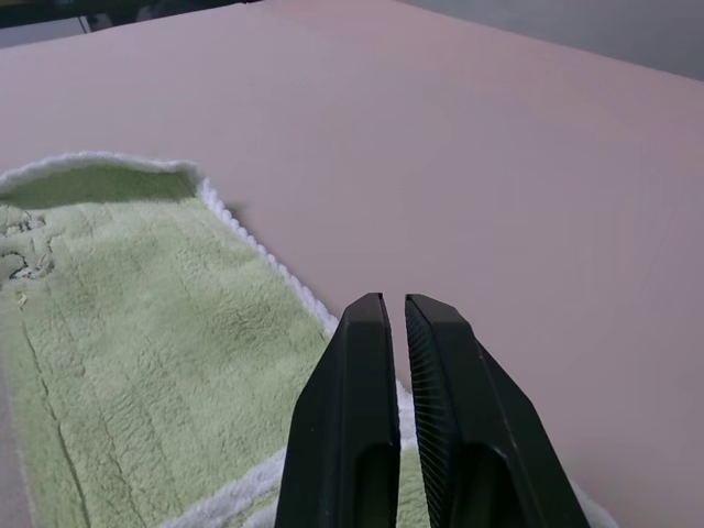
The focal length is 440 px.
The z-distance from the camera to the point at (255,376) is 0.162 m.
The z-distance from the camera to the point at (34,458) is 0.142 m.
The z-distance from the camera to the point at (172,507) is 0.127 m.
